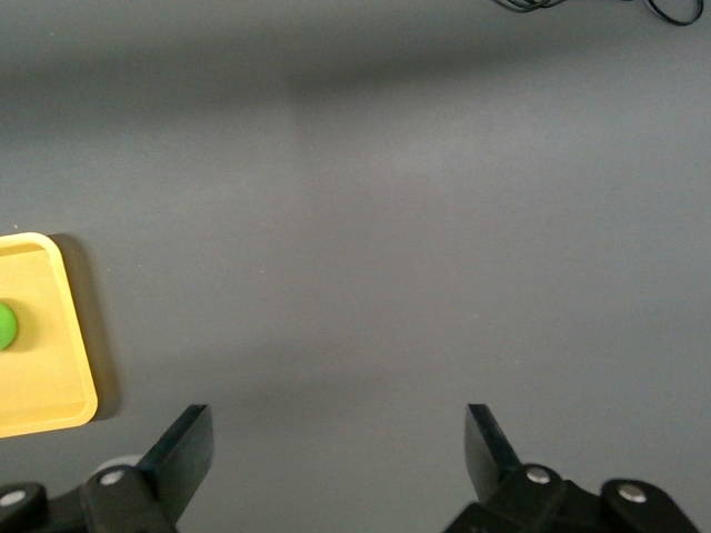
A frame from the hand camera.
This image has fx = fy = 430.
### From where this photo was taken, how far away is the surface at (297, 128), in m? Roughly is fine.
Around 0.55 meters

### From the camera, how far is the surface at (66, 404), in m? Roughly is fine.
Around 0.60 meters

### How far are the surface at (339, 453) and the surface at (66, 404) from each other, in m? Roughly is fine.
Around 0.39 meters

### what depth is the surface at (451, 214) at
In m, please. Roughly is fine.
Around 0.56 meters

